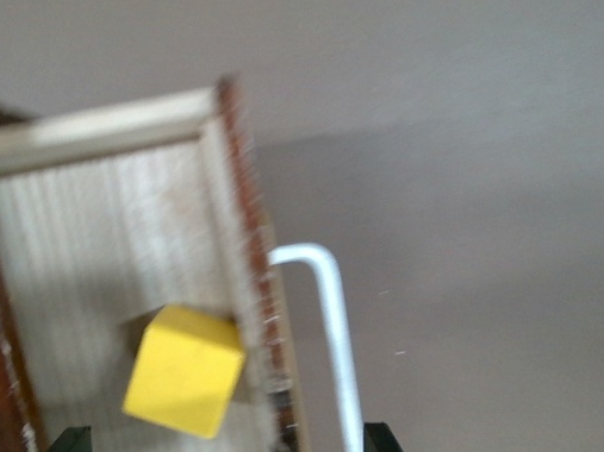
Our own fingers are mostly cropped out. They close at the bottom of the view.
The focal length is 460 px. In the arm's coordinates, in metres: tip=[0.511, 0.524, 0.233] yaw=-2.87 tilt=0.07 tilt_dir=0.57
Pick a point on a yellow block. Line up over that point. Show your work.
Yellow block: at (188, 365)
Spot straight below the gripper: (244, 368)
Offset right in the image ≈ -0.028 m
Offset up in the image ≈ 0.003 m
Image right, in the arm's axes = (cos(yaw), sin(yaw)) = (cos(-2.87), sin(-2.87)) = (-0.963, -0.268)
Image up, in the arm's axes = (-sin(yaw), cos(yaw)) = (0.268, -0.963)
Move = offset right × image right + offset up × image up = -0.028 × (-0.963, -0.268) + 0.003 × (0.268, -0.963) = (0.028, 0.005) m
Target = tip + move = (0.511, 0.524) + (0.028, 0.005) = (0.539, 0.529) m
Length of the move = √(0.028² + 0.005²) = 0.028 m
Lined up before the move (within 0.02 m)? 0.028 ≥ 0.02, so no
